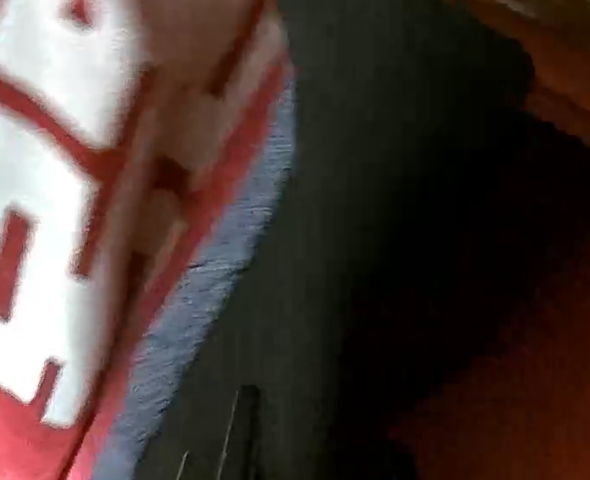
**Check: point column 464, row 409 nearer than 30 centimeters to camera? Format: JSON**
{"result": true}

**At what distance from the camera does point column 106, row 170 appear, in centimetres? Format: JSON**
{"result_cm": 22.1}

**Looking at this photo, what's the depth of point column 198, row 48, in centimetres? Format: JSON**
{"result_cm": 21.9}

**Which one is deeper in the image, point column 402, row 92 or point column 133, row 76? Format: JSON**
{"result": "point column 133, row 76"}

**At what distance from the camera does point column 9, row 262 appear, in centimetres? Format: JSON**
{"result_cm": 23.6}

**So how far is point column 106, row 170 from point column 133, row 76, in centimetres? Format: JSON**
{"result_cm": 4.4}

